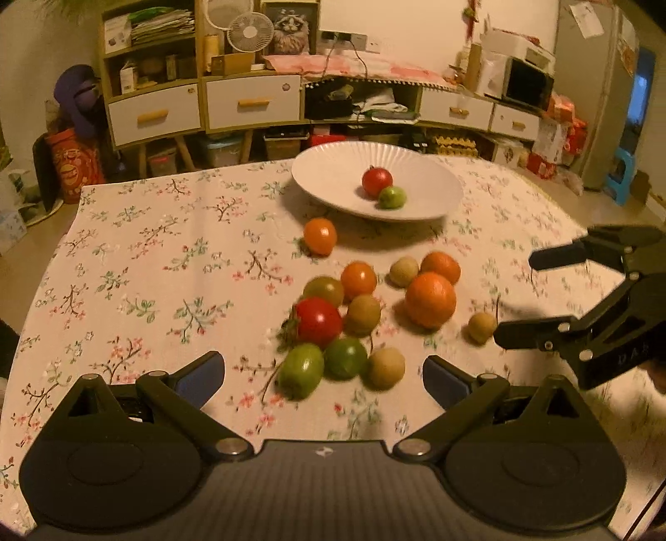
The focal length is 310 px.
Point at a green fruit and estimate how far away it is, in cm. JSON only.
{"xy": [301, 368], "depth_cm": 18.6}
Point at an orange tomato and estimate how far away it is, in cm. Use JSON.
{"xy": [320, 235], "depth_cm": 28.6}
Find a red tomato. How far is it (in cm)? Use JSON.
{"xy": [378, 179], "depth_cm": 35.8}
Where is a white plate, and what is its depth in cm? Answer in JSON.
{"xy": [329, 172], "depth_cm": 38.7}
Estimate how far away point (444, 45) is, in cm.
120.6
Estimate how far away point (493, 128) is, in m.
1.341
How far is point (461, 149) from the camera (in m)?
1.416
